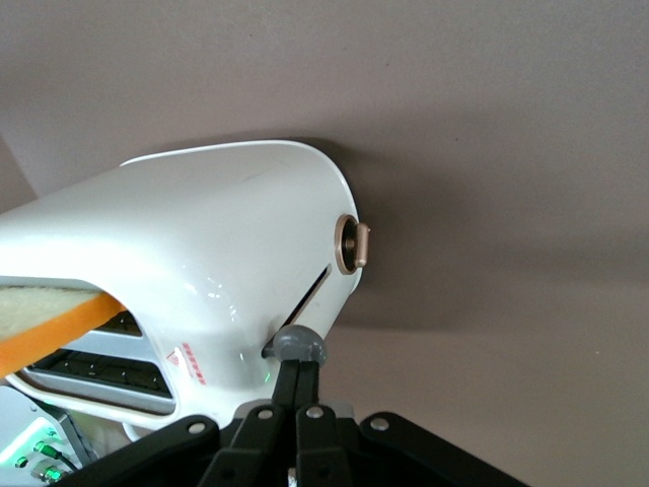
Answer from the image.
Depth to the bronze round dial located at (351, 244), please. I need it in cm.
25.1 cm.
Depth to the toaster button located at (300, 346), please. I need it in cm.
15.5 cm.
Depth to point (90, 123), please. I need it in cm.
34.1 cm.
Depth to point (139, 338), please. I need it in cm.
18.5 cm.
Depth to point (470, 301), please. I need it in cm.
29.1 cm.
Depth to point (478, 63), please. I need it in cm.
22.1 cm.
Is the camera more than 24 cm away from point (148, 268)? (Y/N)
N.
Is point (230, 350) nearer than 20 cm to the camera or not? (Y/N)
Y.
